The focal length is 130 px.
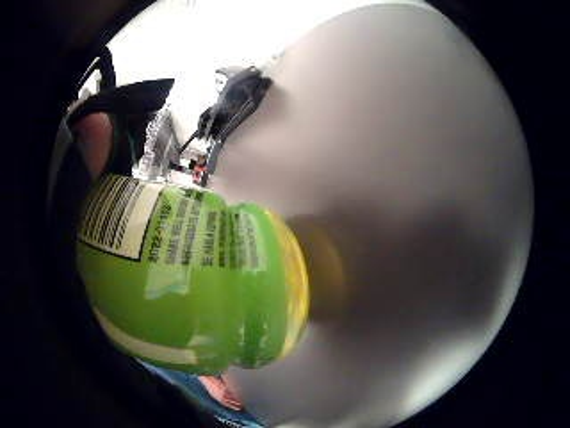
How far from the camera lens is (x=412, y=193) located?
0.038 metres
